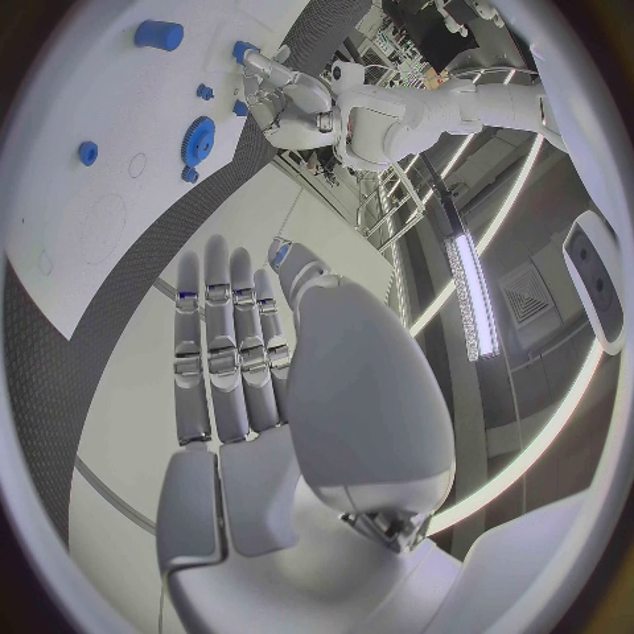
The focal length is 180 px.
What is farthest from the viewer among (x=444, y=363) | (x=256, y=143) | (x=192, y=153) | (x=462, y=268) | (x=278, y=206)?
(x=444, y=363)

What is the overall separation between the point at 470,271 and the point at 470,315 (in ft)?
0.420

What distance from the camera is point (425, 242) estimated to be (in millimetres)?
2483

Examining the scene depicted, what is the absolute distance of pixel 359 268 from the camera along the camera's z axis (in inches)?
51.65

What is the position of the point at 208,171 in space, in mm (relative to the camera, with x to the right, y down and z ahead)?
(-203, -232, 274)

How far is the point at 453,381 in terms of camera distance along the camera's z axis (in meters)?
1.856

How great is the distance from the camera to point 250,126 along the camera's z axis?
0.999ft

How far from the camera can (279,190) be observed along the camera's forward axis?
4.032 ft

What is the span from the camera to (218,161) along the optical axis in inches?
11.29

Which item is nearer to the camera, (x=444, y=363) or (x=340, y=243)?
(x=340, y=243)

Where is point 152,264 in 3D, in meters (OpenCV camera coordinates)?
(-0.298, -0.080, 0.254)

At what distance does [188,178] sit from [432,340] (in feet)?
9.264

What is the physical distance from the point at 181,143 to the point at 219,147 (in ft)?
0.403

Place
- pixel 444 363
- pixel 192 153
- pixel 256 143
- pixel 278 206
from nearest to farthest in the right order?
pixel 192 153
pixel 256 143
pixel 278 206
pixel 444 363

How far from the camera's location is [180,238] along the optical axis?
323mm

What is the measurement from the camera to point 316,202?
1279 mm

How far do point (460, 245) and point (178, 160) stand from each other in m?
0.823

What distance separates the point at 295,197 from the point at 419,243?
232.6cm

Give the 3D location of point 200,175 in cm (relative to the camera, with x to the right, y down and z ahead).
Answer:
(-20.7, -21.3, 25.6)

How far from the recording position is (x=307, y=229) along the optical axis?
1.302 metres

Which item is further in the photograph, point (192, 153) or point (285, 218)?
point (285, 218)

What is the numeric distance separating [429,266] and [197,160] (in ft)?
9.781

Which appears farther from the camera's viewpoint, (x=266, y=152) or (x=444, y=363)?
(x=444, y=363)
